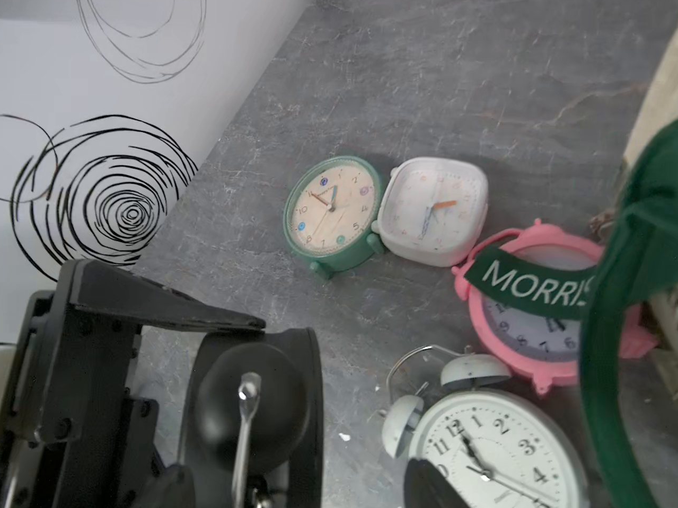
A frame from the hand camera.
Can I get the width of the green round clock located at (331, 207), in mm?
Something like 121 millimetres.
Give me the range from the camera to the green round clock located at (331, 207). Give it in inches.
16 inches from the camera.
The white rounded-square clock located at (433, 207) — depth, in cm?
34 centimetres from the camera.
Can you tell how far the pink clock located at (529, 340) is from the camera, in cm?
27 centimetres, roughly.
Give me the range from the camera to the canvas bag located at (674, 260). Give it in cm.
It's roughly 11 centimetres from the lens.
